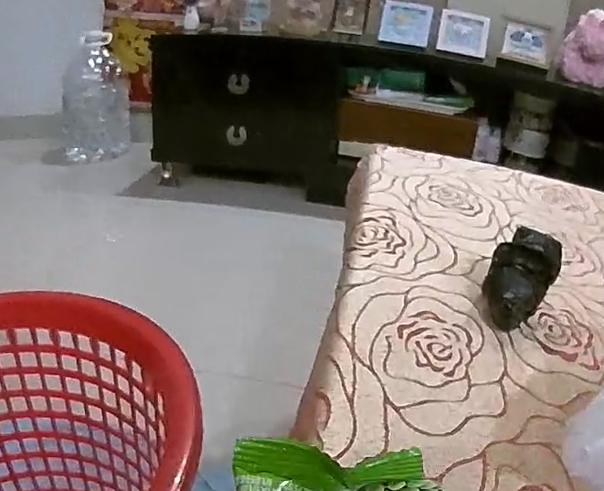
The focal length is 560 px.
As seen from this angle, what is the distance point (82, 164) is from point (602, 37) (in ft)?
5.155

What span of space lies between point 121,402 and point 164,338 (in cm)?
5.1

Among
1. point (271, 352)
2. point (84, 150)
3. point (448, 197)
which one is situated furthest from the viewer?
point (84, 150)

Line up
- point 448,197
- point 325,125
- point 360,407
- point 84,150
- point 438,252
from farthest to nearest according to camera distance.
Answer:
point 84,150, point 325,125, point 448,197, point 438,252, point 360,407

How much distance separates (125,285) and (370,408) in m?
0.945

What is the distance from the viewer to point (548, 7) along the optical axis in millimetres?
1554

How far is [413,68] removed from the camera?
1.388m

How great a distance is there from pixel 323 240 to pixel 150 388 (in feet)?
3.732

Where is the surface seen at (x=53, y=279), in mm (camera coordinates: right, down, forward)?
(-542, 51, 1155)

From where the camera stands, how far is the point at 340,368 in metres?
0.307

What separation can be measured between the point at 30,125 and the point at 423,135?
153.4 cm

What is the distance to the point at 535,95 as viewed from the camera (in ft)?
4.281

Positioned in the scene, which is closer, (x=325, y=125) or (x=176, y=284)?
(x=176, y=284)

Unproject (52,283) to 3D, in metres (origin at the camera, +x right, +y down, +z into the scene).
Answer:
(-0.537, 0.060, 1.139)

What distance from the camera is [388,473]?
0.121m

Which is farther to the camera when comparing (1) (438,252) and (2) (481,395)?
(1) (438,252)

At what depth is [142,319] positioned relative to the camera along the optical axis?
23.3 centimetres

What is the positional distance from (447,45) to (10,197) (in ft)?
4.225

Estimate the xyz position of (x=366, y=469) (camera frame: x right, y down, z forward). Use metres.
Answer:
(0.015, 0.051, 0.122)

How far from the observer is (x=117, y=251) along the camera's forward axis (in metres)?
1.264

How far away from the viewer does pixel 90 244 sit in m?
1.290

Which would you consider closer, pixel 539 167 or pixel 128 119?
pixel 539 167

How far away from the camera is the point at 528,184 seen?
0.639 metres
